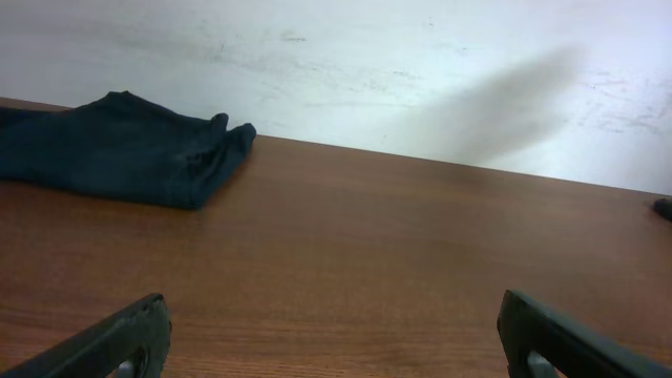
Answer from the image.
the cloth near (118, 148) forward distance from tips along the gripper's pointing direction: 316 mm
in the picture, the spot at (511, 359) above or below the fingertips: below
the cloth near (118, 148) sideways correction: left: 265 mm
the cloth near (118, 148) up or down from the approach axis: down
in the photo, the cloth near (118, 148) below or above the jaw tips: above
